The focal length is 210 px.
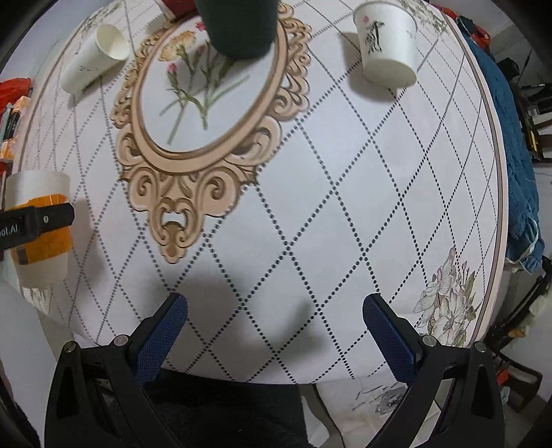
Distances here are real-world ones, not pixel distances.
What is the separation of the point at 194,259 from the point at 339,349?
169 millimetres

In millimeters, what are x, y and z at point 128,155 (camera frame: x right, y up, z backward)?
(-147, 80, -168)

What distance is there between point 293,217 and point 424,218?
0.139 m

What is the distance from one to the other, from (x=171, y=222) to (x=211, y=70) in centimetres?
15.9

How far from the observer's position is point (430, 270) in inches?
7.22

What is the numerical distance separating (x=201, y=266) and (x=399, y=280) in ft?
0.624

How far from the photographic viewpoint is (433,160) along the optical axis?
0.566ft

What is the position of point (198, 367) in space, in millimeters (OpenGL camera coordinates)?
(-82, -145, -189)

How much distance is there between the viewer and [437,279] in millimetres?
185

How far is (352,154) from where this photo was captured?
0.172 meters

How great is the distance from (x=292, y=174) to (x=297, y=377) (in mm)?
206

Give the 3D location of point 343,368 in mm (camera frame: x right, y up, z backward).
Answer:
(76, -147, -191)

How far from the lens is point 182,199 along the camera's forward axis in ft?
0.569

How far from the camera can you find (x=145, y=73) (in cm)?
15.8

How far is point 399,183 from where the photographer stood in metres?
0.175

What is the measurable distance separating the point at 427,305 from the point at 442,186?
13.5 centimetres

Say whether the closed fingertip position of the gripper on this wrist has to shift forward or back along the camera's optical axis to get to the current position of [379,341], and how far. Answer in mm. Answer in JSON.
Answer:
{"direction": "back", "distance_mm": 43}

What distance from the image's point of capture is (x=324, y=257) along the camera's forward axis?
0.590 feet

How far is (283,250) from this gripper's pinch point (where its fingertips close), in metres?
0.055

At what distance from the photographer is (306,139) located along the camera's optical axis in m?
0.170

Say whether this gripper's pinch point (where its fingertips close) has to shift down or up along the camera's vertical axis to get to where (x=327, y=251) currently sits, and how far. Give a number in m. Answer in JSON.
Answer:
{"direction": "up", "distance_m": 0.021}

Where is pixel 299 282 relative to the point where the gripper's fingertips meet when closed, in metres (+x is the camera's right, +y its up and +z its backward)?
(0.021, -0.006, -0.052)
